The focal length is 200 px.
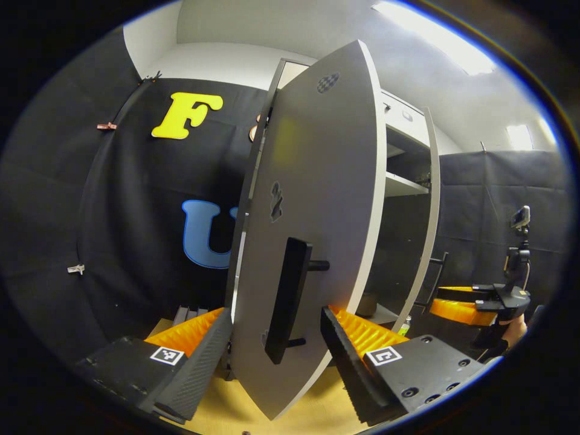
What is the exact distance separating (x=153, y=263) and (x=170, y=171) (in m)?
0.48

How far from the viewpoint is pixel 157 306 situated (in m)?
0.69

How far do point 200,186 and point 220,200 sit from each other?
0.12 metres

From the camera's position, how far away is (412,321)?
84.4cm

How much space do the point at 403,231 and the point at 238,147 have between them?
78.8cm

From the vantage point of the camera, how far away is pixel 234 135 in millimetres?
816

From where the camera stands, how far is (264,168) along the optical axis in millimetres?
353

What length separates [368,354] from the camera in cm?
6.6

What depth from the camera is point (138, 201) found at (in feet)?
2.14

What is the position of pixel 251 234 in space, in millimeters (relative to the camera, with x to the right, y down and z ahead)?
(-73, 36, 358)

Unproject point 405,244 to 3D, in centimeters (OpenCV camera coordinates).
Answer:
(36.4, 9.6, 52.3)

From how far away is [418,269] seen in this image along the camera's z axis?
1.415 ft

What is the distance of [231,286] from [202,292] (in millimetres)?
546

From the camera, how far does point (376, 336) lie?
0.286ft

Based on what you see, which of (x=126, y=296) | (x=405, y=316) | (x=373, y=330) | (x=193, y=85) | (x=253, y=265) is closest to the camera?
(x=373, y=330)

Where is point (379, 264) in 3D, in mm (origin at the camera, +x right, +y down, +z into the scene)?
(328, 193, 630)

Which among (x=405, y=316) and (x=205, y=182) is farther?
(x=205, y=182)

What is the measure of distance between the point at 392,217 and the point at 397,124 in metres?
0.36

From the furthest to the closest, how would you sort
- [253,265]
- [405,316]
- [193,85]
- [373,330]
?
1. [193,85]
2. [405,316]
3. [253,265]
4. [373,330]

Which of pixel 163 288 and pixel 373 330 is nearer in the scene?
pixel 373 330

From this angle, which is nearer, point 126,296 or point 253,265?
point 253,265

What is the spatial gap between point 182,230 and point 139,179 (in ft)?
1.10

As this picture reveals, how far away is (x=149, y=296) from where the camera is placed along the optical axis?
67.2 centimetres
